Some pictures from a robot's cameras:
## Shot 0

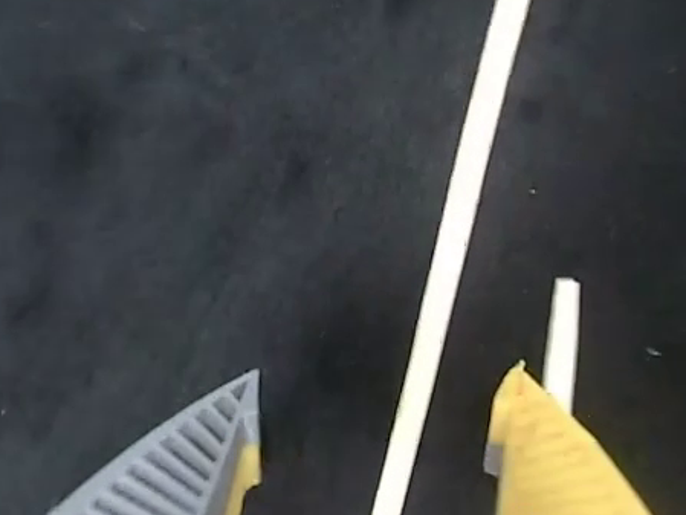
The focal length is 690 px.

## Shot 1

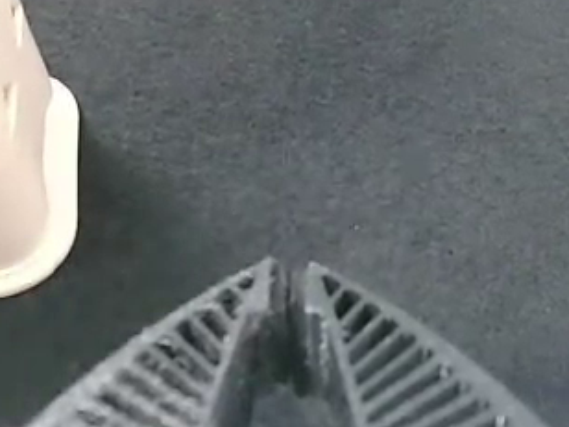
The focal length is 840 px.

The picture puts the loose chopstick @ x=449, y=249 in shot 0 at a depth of 14 cm.
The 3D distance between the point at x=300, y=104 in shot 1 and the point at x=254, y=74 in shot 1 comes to 2 cm.
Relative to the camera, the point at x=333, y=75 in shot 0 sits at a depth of 13 cm.
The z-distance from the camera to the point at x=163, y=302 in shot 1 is 21 cm.
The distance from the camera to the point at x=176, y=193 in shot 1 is 23 cm.
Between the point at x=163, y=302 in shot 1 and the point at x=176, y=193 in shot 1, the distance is 3 cm.
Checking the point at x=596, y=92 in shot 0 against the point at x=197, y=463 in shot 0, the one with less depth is the point at x=197, y=463 in shot 0.
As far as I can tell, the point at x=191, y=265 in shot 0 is 14 cm from the camera.
